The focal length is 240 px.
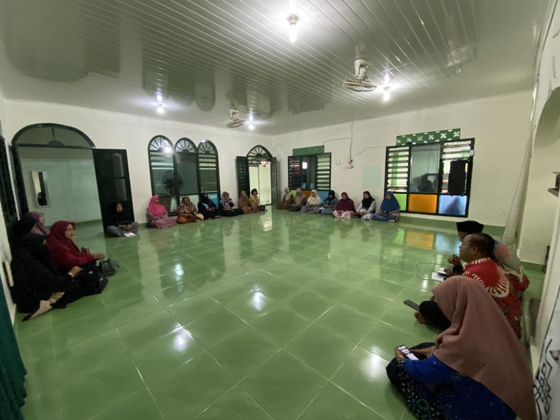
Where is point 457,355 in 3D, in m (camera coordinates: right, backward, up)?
(0.85, -1.14, -0.70)

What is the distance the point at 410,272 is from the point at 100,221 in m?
9.08

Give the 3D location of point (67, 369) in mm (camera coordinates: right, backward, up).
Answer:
(-1619, -1810, -1213)

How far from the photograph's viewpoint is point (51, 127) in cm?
536

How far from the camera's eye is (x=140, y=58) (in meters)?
3.37

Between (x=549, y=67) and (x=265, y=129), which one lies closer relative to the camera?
(x=549, y=67)

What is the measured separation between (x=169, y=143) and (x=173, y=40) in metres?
4.88

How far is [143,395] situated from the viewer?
1.58 meters

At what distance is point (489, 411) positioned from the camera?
1106mm

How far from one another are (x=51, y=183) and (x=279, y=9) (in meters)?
8.33

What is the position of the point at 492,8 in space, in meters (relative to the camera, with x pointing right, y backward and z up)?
(2.21, -2.48, 2.10)

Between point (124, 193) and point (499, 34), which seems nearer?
point (499, 34)

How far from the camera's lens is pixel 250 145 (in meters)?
9.48

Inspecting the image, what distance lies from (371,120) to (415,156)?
5.72 feet

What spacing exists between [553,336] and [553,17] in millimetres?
2927

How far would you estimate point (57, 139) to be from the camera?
564cm

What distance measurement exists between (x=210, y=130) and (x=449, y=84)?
22.2ft

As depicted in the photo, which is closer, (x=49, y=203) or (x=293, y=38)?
(x=293, y=38)

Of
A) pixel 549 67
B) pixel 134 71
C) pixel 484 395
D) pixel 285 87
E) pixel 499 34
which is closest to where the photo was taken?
pixel 484 395

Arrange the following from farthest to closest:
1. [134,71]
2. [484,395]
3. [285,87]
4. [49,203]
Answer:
[49,203], [285,87], [134,71], [484,395]

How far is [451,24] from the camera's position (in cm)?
274

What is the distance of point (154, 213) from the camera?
6801 mm

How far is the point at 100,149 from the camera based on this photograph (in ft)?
19.8
